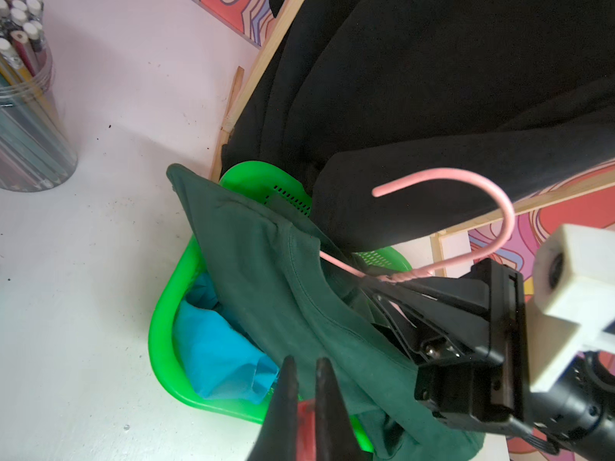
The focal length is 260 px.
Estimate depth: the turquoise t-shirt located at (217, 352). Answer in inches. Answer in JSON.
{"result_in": 9.5}
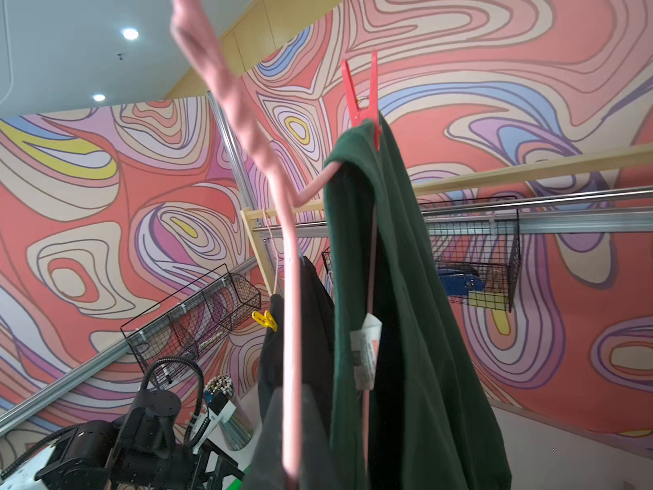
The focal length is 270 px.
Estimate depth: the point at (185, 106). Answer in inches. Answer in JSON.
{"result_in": 31.9}
